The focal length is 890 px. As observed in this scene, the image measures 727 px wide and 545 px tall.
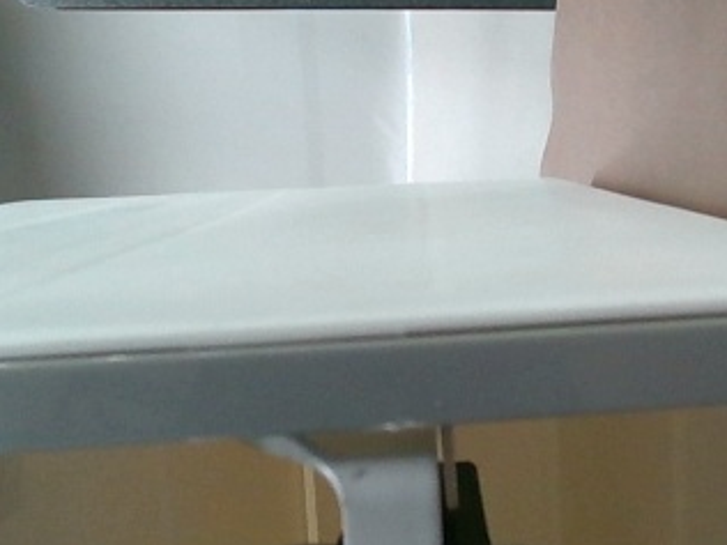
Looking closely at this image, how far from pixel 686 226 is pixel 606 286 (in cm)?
8.9

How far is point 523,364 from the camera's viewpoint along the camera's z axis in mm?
100

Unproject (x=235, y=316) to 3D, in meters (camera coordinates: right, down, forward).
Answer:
(-0.015, 0.005, 0.110)

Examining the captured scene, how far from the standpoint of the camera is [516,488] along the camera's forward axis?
284 mm

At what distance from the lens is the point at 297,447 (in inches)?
4.29

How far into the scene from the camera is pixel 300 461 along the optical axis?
0.359 ft

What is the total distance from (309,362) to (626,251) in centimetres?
7.3

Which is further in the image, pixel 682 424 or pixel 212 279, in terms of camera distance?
pixel 682 424

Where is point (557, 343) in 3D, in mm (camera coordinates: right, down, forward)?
(22, 8, 100)

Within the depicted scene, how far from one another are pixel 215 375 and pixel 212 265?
0.07m

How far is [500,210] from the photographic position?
10.55 inches

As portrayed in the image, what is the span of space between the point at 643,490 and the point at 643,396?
12.8 cm

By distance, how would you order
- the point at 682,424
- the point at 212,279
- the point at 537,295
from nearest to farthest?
the point at 537,295 < the point at 212,279 < the point at 682,424

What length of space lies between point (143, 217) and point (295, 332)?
21.8 cm

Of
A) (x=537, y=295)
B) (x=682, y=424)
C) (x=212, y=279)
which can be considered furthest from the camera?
(x=682, y=424)

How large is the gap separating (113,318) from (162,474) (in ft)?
0.35

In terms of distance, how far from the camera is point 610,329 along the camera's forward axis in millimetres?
100

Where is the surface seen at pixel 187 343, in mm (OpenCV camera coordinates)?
(-19, 8, 103)

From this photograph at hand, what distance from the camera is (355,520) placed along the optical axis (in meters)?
0.11

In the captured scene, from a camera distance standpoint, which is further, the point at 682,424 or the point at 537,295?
the point at 682,424

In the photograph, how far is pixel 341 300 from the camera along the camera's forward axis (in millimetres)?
116

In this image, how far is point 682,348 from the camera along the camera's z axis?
0.10m
